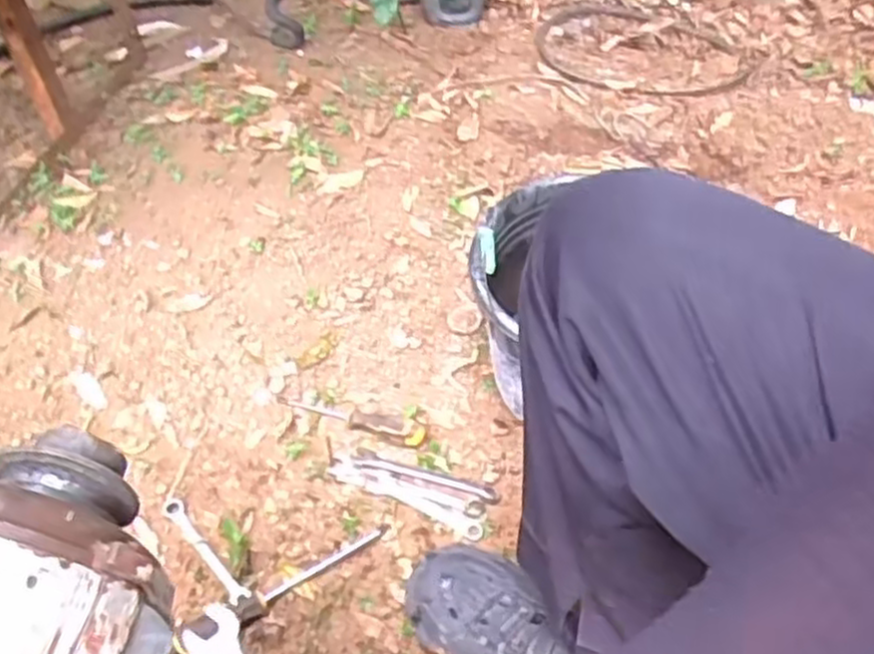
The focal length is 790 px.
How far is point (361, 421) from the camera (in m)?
0.942
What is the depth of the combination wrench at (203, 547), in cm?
84.9
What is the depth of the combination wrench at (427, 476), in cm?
91.1
